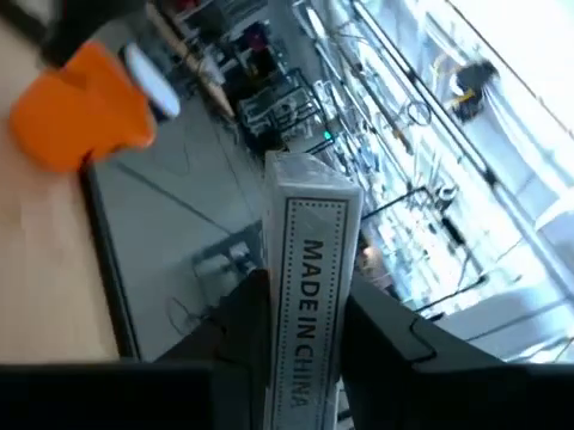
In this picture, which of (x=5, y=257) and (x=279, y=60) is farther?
(x=279, y=60)

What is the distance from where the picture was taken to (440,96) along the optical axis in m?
4.571

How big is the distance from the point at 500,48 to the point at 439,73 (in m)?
0.784

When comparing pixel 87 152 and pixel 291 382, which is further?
pixel 87 152

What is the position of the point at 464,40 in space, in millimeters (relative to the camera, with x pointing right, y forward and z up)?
(1823, 4103, 1809)

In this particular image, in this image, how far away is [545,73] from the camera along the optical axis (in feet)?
11.364

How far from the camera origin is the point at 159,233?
8.706ft

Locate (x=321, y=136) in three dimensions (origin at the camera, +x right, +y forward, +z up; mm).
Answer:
(430, 5069, 1017)

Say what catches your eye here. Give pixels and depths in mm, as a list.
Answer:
- small white cardboard picture-card box (310,278): 83 mm

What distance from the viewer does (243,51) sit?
4.746 metres

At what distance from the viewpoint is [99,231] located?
527mm

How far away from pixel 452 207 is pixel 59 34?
4725mm

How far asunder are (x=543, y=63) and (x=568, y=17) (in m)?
0.416

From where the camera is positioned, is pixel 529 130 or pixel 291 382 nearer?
pixel 291 382

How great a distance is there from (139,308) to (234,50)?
371.8 centimetres

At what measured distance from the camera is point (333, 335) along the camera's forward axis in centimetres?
8.7

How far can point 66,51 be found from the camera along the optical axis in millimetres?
309

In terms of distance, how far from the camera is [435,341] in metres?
0.065
